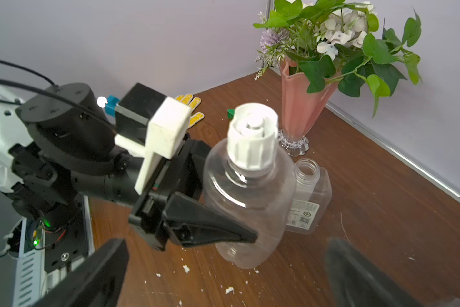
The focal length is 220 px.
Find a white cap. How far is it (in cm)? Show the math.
Pixel: (252, 130)
Edge pixels: (227, 136), (276, 136)
Span in the image = 276 - 227 = 49 px
Actual span ~ 2.9 cm
Distance = focal length * actual span / span in the image = 220 * 2.9 / 49 = 13.0 cm
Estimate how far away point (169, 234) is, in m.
0.202
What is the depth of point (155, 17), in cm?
62.6
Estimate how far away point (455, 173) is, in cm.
47.3
